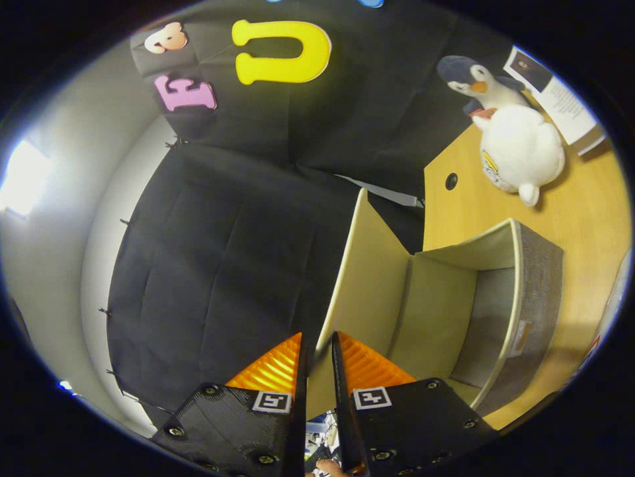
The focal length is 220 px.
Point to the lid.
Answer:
(358,278)

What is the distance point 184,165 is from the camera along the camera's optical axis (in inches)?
43.91

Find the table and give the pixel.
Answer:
(581, 205)

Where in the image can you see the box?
[538,291]

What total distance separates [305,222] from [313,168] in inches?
13.57

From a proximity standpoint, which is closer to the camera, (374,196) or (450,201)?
(450,201)

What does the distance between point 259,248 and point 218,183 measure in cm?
49.9

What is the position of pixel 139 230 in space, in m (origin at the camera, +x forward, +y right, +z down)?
(0.935, -1.013, -0.068)

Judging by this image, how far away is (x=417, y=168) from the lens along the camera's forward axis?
0.787m

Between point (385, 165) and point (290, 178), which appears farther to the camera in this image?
point (290, 178)

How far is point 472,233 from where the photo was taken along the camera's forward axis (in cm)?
40.6

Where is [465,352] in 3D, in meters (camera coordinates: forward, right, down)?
(0.268, 0.266, 0.228)

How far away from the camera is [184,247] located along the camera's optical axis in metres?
0.944

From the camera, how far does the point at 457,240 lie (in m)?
0.461

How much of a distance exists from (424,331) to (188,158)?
152.6 cm

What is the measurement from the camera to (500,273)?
0.261 metres

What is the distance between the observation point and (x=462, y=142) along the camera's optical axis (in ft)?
1.607

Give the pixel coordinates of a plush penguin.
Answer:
(512, 142)

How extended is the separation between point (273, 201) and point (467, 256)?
958 mm

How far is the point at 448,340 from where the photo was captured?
0.268 meters

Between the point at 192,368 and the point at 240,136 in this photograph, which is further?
the point at 240,136
